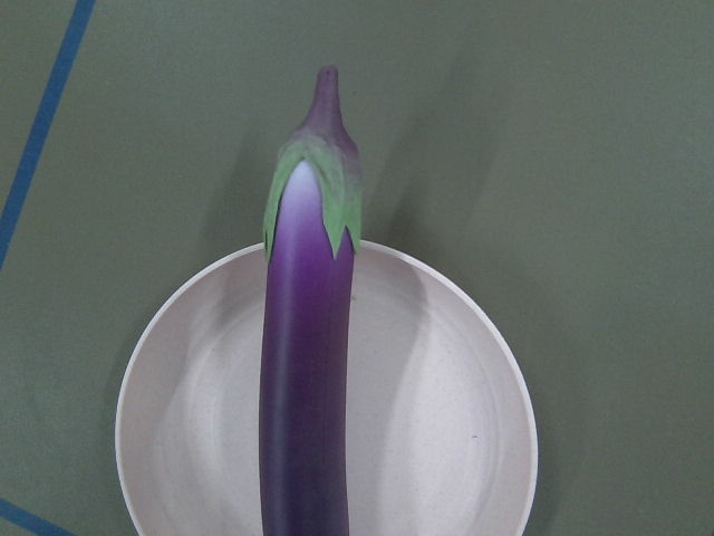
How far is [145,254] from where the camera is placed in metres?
0.278

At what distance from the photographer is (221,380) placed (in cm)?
27.3

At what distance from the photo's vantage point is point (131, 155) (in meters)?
0.276

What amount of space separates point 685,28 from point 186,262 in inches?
10.62

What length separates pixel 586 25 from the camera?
0.806ft

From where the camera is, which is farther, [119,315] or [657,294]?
[119,315]

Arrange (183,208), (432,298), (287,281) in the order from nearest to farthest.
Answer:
(287,281) → (432,298) → (183,208)

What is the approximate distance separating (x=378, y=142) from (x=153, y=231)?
129 mm

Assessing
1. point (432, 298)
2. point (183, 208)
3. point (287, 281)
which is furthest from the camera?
point (183, 208)

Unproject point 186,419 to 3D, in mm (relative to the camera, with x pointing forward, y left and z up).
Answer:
(273, 90, -79)

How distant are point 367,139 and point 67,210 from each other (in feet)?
0.551

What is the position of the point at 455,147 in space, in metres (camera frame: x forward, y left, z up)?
(0.256, -0.049, 0.060)

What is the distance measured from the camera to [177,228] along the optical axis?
0.903ft

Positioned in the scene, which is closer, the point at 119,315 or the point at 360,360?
the point at 360,360

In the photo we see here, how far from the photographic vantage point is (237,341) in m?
0.270

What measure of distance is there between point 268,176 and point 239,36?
0.074m

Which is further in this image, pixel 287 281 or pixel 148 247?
pixel 148 247

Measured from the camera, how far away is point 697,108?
241 mm

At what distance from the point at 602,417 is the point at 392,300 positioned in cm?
11.7

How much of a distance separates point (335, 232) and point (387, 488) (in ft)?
0.474

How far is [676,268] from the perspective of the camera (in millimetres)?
246

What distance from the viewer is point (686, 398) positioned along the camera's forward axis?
247 millimetres

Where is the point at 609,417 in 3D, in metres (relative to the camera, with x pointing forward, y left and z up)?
(0.252, -0.123, -0.071)
